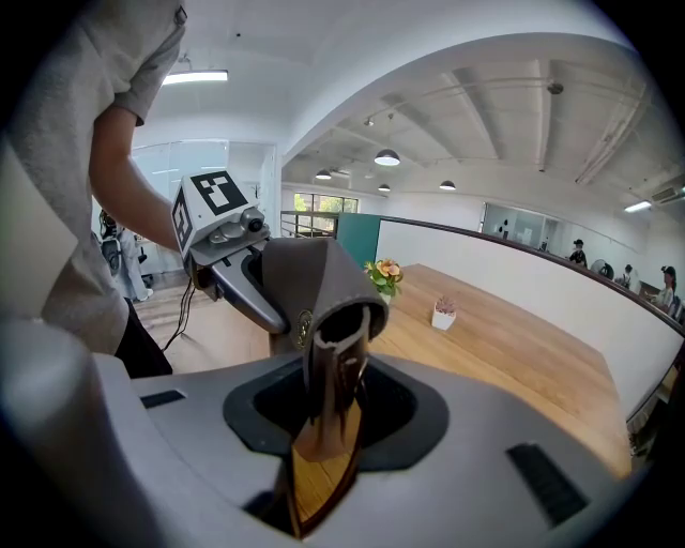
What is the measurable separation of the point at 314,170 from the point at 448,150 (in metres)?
4.377

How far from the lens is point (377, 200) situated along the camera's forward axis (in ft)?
19.434

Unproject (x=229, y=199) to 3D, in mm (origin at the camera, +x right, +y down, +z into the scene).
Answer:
(-124, -78, 146)

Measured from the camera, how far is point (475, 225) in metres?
4.665

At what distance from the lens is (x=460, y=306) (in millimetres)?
468

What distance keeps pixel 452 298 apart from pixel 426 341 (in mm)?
292

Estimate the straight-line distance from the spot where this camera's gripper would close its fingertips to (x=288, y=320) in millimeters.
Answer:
62

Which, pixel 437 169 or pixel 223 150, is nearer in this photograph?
pixel 223 150

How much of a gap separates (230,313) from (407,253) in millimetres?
928

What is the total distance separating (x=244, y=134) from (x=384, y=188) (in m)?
4.717

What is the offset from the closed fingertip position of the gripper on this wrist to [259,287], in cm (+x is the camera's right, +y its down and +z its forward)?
(-7.8, -3.7, 4.6)

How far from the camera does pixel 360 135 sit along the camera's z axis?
3586 millimetres

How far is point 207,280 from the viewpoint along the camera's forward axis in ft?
0.521

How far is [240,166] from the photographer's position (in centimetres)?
292.9

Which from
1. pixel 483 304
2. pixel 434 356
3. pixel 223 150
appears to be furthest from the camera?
pixel 223 150

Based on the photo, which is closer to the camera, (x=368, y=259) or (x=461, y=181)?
(x=368, y=259)

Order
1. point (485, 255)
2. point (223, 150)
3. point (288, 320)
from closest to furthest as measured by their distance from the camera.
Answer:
1. point (288, 320)
2. point (485, 255)
3. point (223, 150)

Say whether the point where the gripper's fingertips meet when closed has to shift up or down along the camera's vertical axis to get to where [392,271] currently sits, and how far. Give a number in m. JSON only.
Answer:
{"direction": "up", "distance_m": 0.053}

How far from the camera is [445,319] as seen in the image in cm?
34.0

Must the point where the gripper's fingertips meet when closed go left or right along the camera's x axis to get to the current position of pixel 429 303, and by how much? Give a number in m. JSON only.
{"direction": "right", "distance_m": 0.284}

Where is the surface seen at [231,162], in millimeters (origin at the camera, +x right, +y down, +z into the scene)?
(-2455, -2394, 2721)

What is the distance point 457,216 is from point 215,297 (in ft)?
21.875

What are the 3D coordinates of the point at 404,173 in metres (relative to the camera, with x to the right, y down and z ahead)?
(2.246, -3.626, 5.285)

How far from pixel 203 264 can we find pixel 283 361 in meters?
0.126

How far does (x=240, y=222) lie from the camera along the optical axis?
0.538 feet

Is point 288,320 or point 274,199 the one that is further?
point 274,199

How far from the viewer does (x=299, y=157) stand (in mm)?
4606
